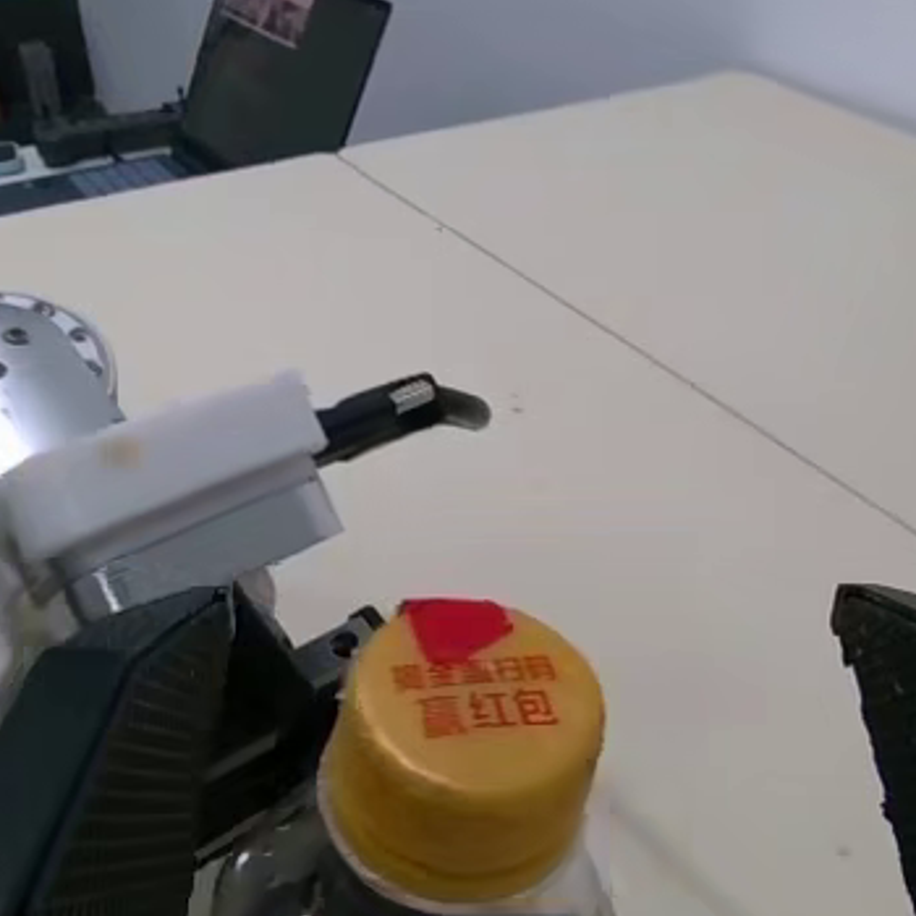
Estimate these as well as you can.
- the yellow cap at 461,755 physical width: 3 centimeters
- the yellow cap at 461,755 z distance from camera: 11 centimeters
